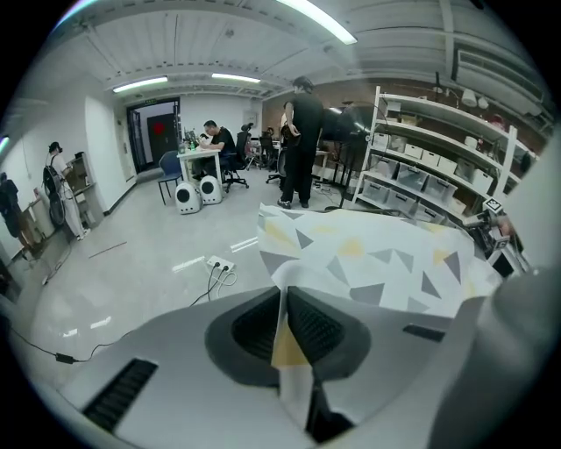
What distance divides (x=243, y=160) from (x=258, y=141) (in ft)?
9.506

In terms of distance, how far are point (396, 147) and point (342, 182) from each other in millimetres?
1348

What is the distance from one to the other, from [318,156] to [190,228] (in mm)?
3135

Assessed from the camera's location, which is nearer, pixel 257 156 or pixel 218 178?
pixel 218 178

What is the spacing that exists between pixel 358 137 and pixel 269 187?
5.887 ft

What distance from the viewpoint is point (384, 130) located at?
168.7 centimetres

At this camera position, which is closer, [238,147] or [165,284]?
[165,284]

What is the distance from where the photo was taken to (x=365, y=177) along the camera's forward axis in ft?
6.434

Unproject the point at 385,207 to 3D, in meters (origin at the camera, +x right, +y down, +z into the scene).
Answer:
(1.644, -0.266, 1.789)

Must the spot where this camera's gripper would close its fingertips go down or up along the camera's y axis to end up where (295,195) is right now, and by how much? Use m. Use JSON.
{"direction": "up", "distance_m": 0.542}

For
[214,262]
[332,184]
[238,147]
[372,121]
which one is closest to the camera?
[214,262]

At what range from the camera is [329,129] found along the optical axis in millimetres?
2354

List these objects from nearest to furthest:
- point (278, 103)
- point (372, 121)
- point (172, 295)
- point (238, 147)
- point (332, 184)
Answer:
point (172, 295) < point (372, 121) < point (238, 147) < point (332, 184) < point (278, 103)

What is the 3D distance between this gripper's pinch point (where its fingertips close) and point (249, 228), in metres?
1.390

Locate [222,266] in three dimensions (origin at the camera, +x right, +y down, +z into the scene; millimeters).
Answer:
(-483, 339, 980)

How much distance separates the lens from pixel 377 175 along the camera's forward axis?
173.9 centimetres

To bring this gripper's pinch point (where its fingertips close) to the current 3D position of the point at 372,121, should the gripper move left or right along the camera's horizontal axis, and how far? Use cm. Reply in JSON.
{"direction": "right", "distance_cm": 135.5}

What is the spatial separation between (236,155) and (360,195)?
226.1cm

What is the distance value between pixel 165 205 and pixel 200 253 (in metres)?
1.474

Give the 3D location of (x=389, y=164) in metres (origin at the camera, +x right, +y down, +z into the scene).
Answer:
(1.614, -0.899, 1.562)

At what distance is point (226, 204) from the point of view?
1.871 m

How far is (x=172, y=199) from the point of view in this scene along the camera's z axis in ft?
6.379

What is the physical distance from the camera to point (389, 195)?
65.89 inches

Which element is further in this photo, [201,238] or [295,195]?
[295,195]

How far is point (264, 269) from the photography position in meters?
1.023

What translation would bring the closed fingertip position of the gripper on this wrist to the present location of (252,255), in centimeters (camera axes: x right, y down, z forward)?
(-26.8, 22.7, 102.2)

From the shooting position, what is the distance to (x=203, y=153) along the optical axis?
1.548 metres
